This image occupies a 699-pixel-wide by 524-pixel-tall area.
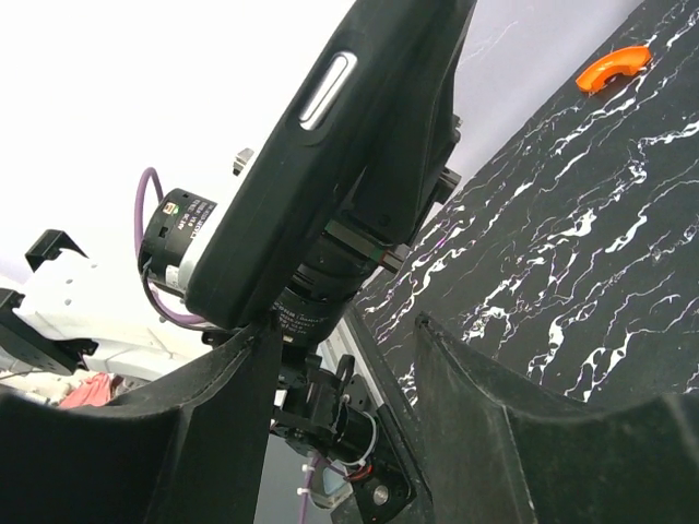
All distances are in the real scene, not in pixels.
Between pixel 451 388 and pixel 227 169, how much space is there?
23.84 inches

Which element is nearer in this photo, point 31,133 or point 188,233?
point 188,233

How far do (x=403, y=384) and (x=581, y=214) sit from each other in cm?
29.6

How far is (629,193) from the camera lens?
1.533 feet

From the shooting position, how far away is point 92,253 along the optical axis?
0.633 m

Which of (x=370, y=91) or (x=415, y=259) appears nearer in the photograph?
(x=370, y=91)

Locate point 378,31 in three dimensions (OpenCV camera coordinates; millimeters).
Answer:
(6, -48, 86)

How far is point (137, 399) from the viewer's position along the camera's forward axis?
0.253 feet

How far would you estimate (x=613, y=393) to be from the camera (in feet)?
1.199

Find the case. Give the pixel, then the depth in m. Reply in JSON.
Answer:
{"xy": [329, 164], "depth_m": 0.085}

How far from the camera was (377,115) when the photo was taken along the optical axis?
9.3 centimetres

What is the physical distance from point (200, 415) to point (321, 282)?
142 mm

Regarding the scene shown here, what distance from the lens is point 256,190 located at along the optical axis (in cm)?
8.0

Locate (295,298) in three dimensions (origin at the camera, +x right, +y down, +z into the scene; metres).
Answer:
(-0.029, 0.017, 0.226)

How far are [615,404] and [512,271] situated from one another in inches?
7.86

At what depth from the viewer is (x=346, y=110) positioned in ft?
0.278

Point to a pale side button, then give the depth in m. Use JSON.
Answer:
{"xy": [326, 90], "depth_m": 0.084}

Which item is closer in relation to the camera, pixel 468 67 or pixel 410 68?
pixel 410 68

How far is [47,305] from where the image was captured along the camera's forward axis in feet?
1.084
